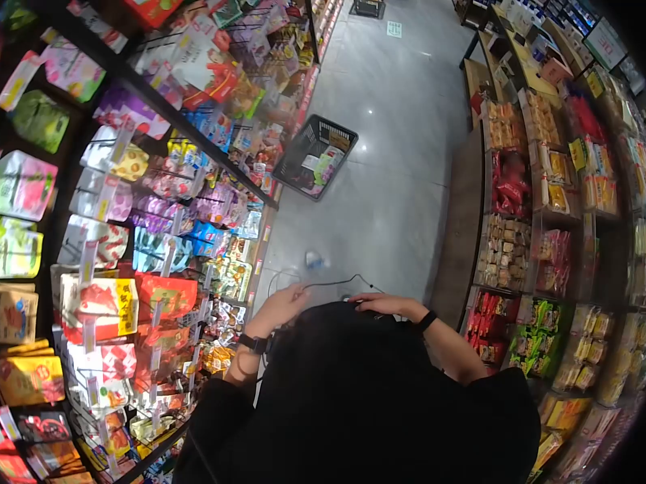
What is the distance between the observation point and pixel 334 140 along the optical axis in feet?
4.890

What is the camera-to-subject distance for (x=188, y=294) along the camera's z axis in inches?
33.03

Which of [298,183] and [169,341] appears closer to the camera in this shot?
[169,341]

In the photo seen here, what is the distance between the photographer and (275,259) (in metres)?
1.556

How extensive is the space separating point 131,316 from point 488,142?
157.7 cm

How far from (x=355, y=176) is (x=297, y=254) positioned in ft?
2.015

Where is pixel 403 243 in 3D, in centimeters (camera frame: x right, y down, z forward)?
(52.7, 0.8, 156.6)

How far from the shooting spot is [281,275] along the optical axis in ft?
4.937

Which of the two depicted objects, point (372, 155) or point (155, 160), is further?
point (372, 155)

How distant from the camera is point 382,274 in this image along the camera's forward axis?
5.180ft

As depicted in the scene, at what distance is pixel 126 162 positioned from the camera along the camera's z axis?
49.0 centimetres

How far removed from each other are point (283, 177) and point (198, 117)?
81.3 centimetres

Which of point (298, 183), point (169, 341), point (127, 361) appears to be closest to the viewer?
point (127, 361)

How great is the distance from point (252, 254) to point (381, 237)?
2.617ft

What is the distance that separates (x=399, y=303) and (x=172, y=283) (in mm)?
748

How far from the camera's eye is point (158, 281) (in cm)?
70.8

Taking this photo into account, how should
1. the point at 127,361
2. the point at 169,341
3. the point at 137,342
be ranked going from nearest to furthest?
the point at 127,361, the point at 137,342, the point at 169,341

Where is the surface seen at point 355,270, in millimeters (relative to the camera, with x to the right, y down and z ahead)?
(203, 178, 1544)

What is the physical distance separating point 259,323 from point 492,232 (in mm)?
929

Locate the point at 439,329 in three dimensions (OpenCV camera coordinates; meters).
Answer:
(0.251, 0.184, 0.465)

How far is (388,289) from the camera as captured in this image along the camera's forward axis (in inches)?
61.07

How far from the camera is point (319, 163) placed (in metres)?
1.483

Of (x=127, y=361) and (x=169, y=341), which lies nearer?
(x=127, y=361)
